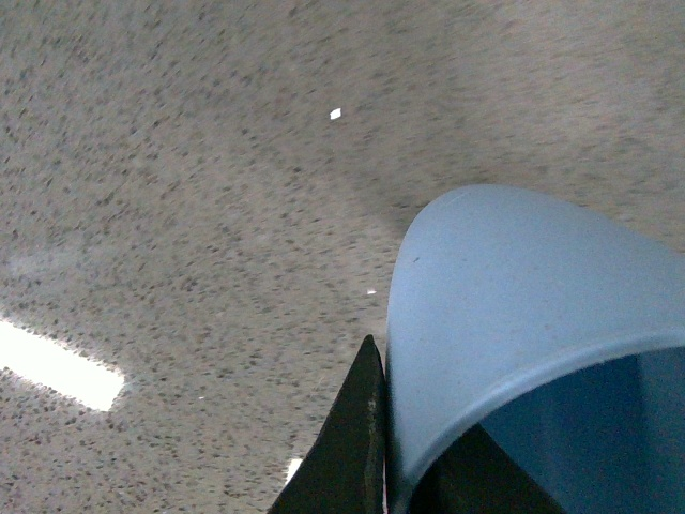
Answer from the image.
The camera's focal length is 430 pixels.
(1) Tell me how far into the scene the spot at x=189, y=314 sits, measured from the camera. No need to be exact.
Solution: 19 cm.
(2) What's the depth to the spot at x=16, y=273? No need to be exact.
Solution: 19 cm.
(3) how far between the spot at x=188, y=448 and the spot at x=16, y=273
No need to be exact.
Solution: 11 cm.
(4) From the camera, how far is the spot at x=188, y=448? No need to be exact.
Solution: 20 cm.
